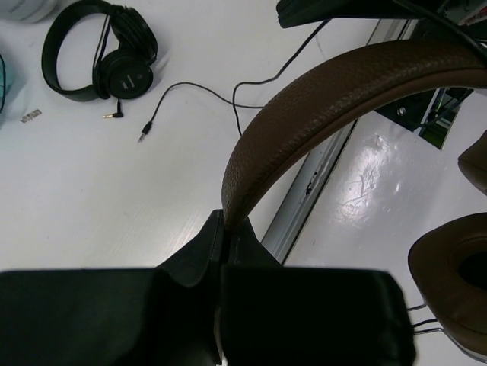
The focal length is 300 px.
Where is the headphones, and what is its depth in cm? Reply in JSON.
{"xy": [122, 74], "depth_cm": 39.8}
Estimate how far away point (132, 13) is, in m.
0.397
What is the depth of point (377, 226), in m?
0.424
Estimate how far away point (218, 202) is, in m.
0.427
